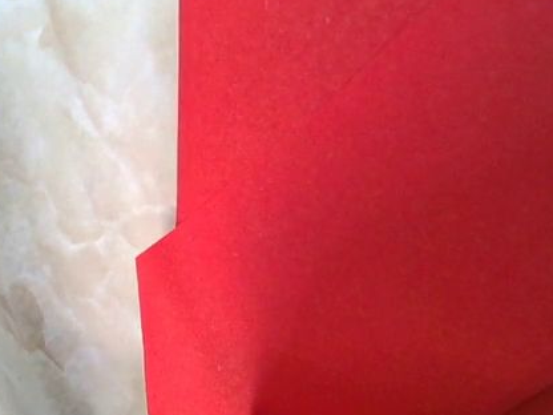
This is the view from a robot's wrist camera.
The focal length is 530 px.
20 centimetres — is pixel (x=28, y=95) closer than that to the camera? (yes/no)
yes

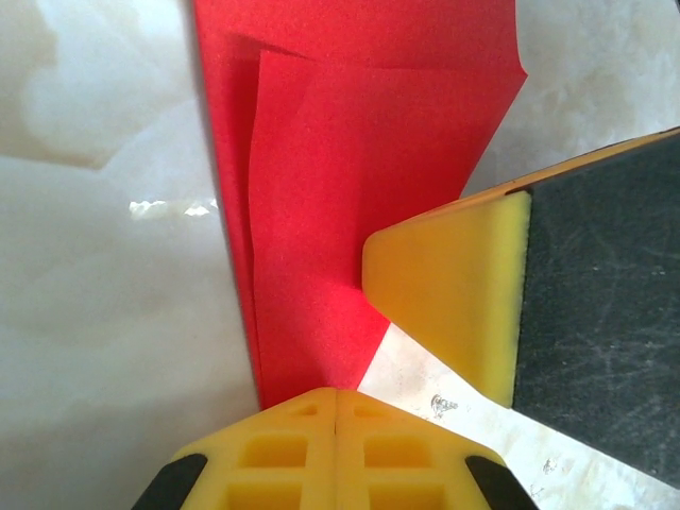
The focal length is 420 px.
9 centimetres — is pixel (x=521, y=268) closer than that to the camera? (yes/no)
yes

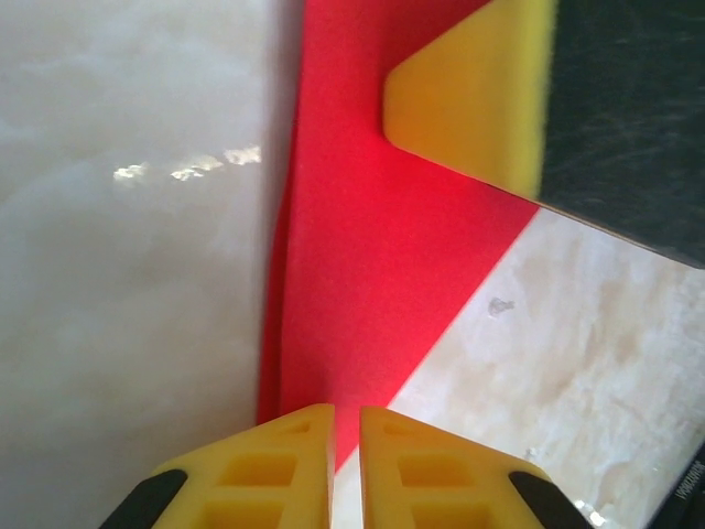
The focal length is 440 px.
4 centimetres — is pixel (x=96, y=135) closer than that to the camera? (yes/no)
no

